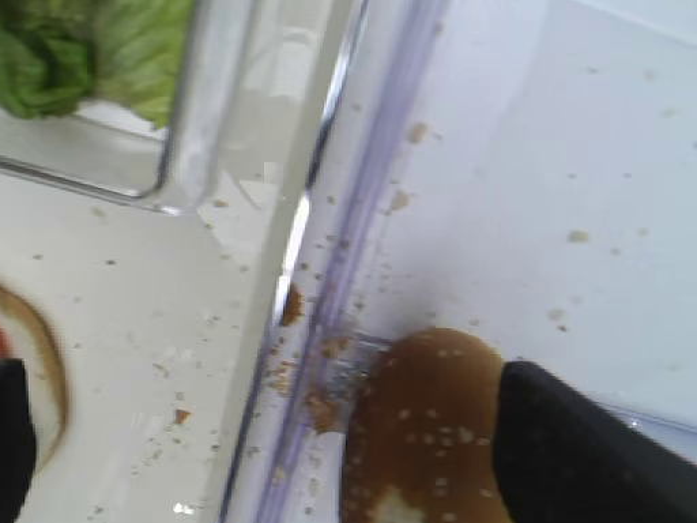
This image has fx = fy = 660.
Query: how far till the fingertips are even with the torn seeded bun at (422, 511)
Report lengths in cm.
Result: About 3.0cm
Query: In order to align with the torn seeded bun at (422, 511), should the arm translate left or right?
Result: Right
